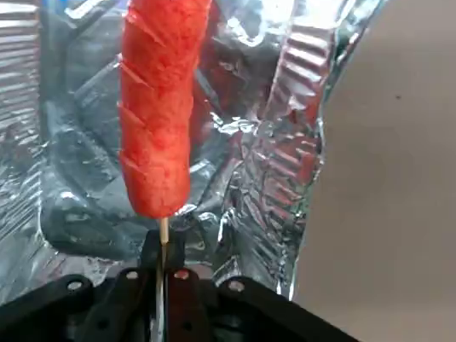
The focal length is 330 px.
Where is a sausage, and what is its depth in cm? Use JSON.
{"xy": [167, 17], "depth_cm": 10.7}
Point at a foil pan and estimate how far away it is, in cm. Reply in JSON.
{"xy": [19, 11], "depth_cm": 14.6}
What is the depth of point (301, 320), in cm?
8.7
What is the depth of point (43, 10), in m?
0.149
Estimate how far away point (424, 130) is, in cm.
16.4
